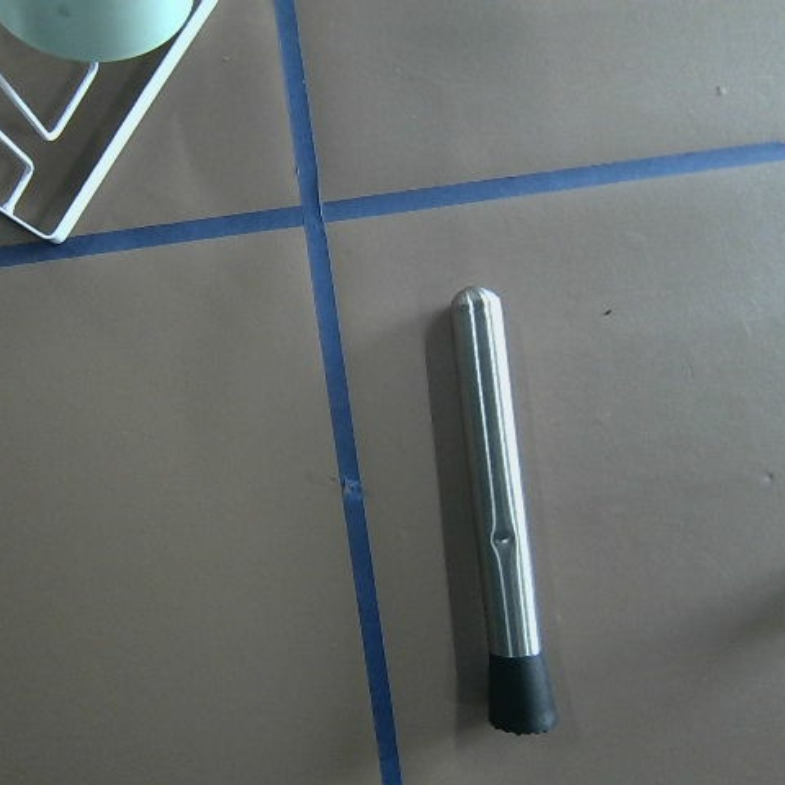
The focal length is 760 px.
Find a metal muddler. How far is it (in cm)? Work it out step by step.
Location: (520, 686)
Edge pixels: (466, 290), (525, 733)
Apparent span = √((525 − 466)² + (733 − 290)²) = 447 px
Physical span ≈ 20.8 cm
Depth = focal length × physical span ÷ apparent span = 760 × 20.8 ÷ 447 = 35.4 cm
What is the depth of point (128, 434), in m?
0.366
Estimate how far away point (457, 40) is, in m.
0.367
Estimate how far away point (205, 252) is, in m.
0.366
